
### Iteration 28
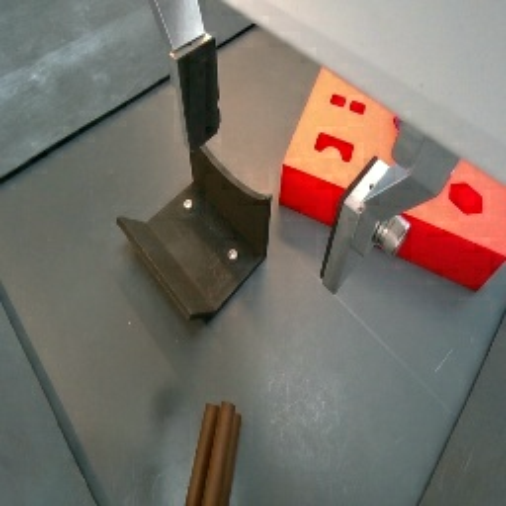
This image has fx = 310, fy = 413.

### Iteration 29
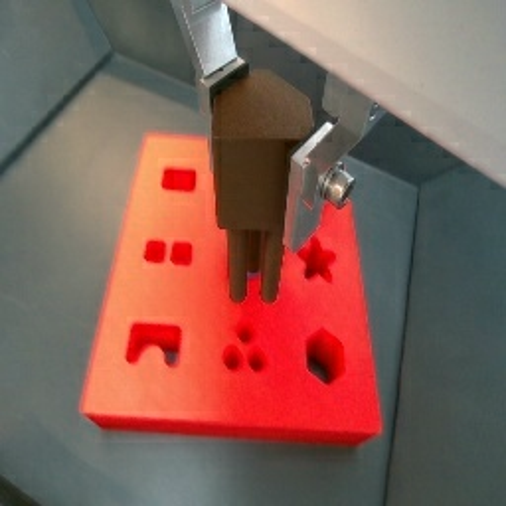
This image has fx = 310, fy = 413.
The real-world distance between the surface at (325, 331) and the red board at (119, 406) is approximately 17 centimetres.
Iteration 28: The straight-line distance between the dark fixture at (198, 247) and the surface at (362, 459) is 22 centimetres.
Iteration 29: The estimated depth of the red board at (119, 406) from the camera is 23 centimetres.
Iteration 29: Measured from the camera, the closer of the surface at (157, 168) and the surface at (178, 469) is the surface at (178, 469).
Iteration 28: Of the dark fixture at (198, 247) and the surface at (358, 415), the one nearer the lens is the surface at (358, 415).
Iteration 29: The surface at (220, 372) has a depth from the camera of 25 centimetres.
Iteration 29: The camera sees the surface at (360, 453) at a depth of 27 centimetres.
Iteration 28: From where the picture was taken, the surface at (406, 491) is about 25 centimetres away.
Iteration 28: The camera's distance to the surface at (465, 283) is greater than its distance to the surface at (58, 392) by 5 centimetres.
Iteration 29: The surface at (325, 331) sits 27 centimetres from the camera.
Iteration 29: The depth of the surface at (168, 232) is 30 centimetres.
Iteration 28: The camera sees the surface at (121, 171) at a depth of 40 centimetres.
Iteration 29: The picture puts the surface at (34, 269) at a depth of 33 centimetres.
